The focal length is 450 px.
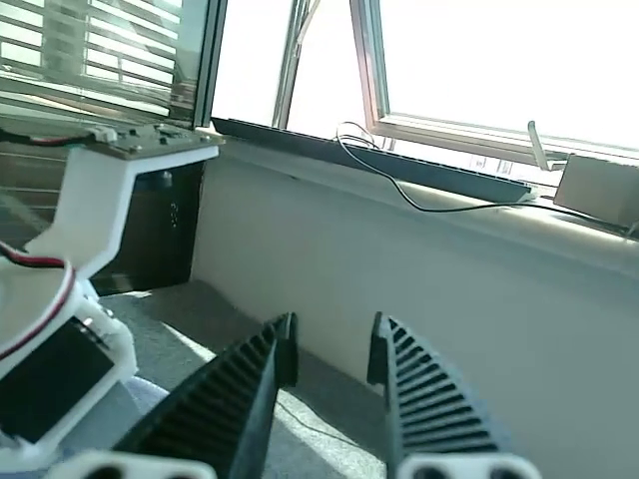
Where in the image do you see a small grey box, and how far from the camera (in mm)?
(599, 189), 395 mm

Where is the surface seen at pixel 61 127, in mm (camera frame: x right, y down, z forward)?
(-379, -159, 636)

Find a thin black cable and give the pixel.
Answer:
(421, 209)

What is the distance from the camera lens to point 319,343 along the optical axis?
0.626 meters

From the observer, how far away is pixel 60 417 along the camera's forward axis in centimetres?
18.2

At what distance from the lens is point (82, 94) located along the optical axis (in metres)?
0.644

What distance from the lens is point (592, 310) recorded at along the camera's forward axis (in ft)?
1.331

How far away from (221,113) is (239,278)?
28.9 cm

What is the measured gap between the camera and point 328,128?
937 mm

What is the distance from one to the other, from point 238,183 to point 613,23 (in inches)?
23.69

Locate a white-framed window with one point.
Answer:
[479,59]

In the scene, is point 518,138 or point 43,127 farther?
point 518,138

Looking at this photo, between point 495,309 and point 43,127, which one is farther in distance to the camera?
point 43,127

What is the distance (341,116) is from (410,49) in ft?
0.611

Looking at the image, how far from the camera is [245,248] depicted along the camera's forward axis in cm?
71.1

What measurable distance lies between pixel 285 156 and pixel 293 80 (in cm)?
31.9

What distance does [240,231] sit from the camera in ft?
2.350

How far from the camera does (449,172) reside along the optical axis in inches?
18.04

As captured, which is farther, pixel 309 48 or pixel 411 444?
pixel 309 48

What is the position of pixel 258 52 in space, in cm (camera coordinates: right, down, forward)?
(-12.8, -32.9, 79.1)
